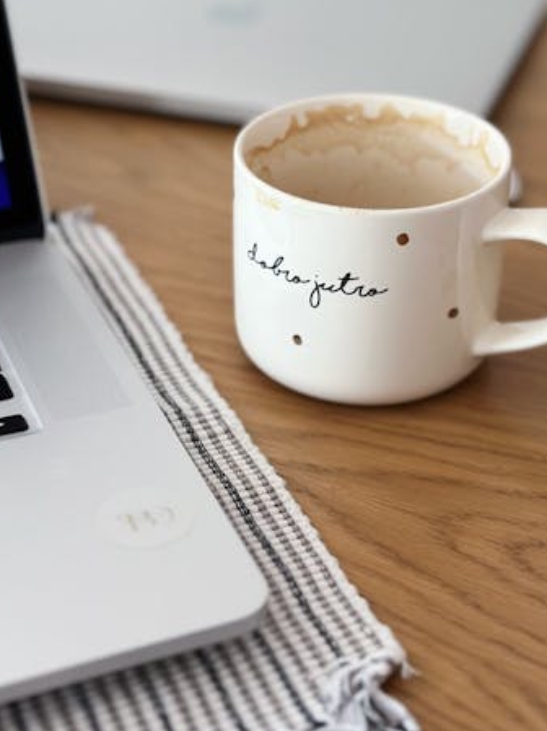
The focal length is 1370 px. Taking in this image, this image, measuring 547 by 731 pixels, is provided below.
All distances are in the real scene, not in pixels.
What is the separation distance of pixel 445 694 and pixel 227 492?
12cm

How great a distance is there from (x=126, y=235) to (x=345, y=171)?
147 mm

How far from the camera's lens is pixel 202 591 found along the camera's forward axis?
450 mm

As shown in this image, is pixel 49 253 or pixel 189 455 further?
pixel 49 253

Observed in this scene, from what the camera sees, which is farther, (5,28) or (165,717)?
(5,28)

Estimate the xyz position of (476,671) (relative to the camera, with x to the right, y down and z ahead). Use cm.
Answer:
(7, 10, 47)

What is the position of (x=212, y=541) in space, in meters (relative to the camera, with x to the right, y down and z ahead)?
(-0.02, 0.06, 0.47)

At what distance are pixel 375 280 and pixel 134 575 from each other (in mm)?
165

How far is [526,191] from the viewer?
78 cm

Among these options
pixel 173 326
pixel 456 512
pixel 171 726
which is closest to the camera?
pixel 171 726

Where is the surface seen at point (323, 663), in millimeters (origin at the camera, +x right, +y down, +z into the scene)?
(16, 99, 456)

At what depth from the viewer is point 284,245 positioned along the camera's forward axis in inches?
21.9

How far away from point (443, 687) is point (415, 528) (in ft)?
0.27

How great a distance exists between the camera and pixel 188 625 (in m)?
0.44

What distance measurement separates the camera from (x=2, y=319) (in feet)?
1.98

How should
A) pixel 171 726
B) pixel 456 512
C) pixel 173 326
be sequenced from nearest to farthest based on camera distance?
pixel 171 726, pixel 456 512, pixel 173 326

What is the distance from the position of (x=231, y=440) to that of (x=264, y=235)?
9 centimetres

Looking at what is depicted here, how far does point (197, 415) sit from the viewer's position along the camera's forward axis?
1.90 feet

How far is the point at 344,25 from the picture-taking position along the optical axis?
90 centimetres

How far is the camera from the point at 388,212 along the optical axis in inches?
21.2

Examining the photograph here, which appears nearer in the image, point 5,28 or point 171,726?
point 171,726

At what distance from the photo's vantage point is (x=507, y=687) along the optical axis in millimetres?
462

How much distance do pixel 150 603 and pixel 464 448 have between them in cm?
18
